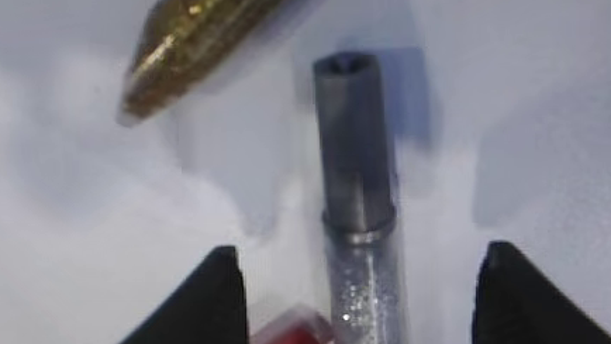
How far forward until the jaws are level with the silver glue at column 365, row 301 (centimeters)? 0.5 cm.
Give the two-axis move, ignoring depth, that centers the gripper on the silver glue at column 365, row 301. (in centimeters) Right 0.1 cm and down 1.2 cm.
